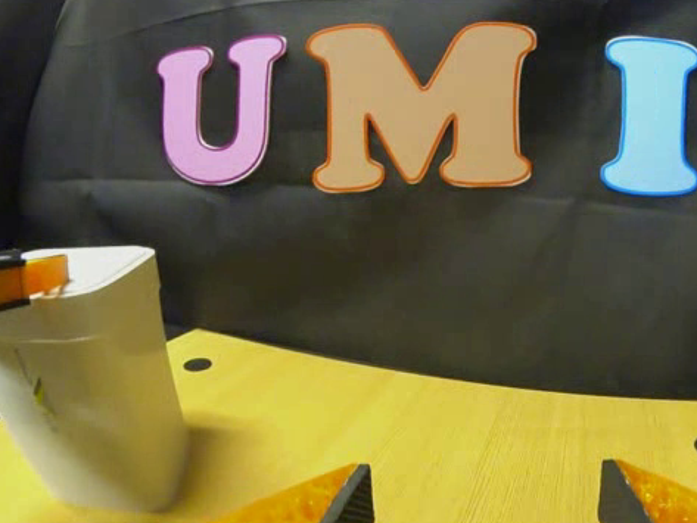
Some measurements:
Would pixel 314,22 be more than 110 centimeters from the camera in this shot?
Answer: No.
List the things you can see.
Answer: Letters, black backdrop, yellow wooden table, white container, gripper fingers
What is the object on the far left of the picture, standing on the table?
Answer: It is a white plastic container that looks like a small bin.
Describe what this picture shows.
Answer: A white container stands on a yellow wooden table in front of a black backdrop with the colourful letters U, M and I on it, and gripper fingers show at the bottom.
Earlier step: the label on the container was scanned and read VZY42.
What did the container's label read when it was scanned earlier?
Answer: VZY42
